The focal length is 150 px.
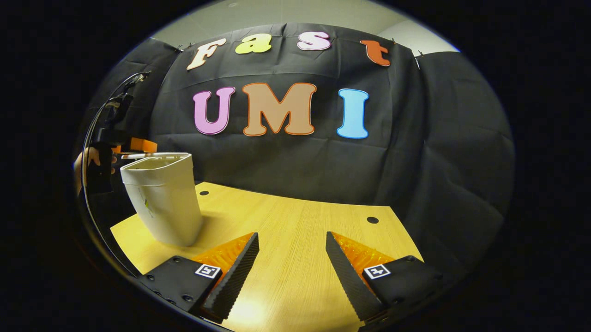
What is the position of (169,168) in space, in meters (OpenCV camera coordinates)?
(-0.260, -0.029, 0.245)

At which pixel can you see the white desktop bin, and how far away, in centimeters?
[164, 198], 24.4 centimeters

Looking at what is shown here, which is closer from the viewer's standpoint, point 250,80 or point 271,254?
point 271,254

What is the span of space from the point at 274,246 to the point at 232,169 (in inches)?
19.97

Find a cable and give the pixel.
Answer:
(93, 126)

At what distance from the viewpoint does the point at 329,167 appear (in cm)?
65.6

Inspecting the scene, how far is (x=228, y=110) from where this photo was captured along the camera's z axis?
0.61 metres

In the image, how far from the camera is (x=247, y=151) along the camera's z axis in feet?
2.21

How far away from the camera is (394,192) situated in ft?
2.17

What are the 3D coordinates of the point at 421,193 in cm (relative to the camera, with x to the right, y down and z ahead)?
(69.2, 7.9, 58.9)

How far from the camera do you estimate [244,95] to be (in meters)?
0.58

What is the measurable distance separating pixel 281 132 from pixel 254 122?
135 mm

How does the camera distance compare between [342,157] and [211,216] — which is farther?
[342,157]

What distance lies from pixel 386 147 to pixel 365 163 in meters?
0.14

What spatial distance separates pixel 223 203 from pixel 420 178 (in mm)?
967

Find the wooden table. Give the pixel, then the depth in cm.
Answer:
[286,207], 56.2 cm

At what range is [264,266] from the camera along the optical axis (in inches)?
11.44

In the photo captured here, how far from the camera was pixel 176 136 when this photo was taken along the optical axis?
0.69 m

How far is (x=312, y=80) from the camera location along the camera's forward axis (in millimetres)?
529

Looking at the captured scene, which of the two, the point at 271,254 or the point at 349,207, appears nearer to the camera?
the point at 271,254
